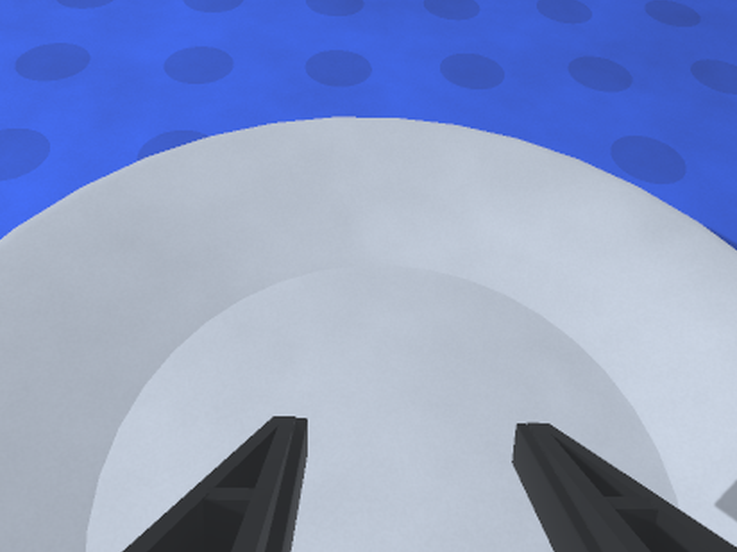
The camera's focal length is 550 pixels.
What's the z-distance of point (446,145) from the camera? 178 mm
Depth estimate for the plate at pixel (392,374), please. 142 mm
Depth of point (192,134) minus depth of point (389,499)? 81 mm
